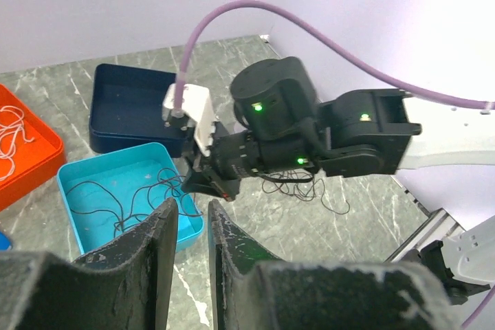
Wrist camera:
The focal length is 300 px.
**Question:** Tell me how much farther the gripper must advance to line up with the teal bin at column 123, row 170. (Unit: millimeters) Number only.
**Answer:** 255

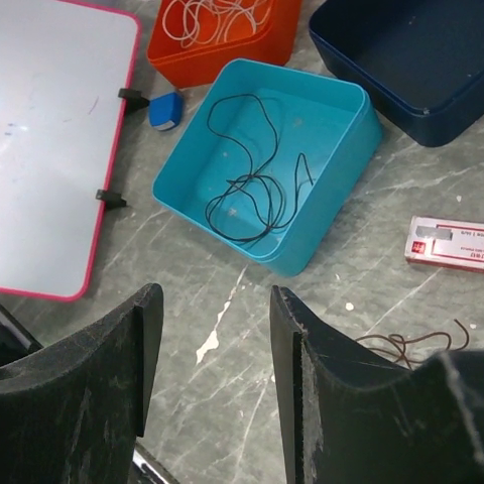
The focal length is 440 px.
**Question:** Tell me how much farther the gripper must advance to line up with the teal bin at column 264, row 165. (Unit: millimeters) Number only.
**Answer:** 291

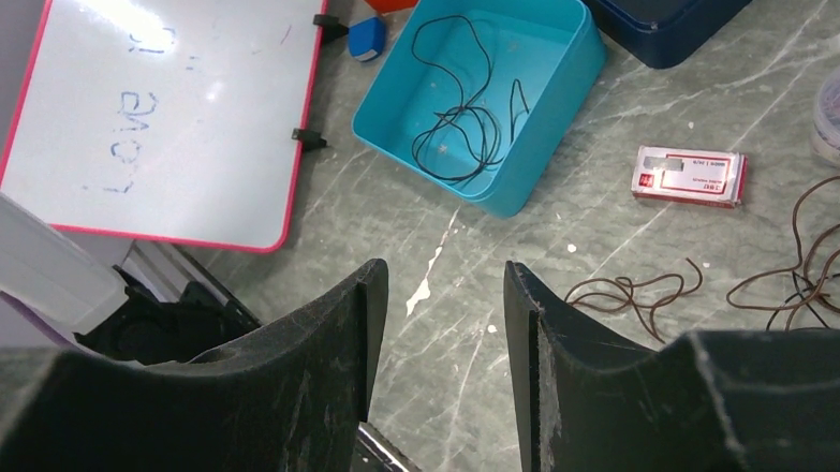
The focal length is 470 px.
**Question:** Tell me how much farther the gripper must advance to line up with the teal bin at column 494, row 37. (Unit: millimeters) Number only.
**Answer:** 358

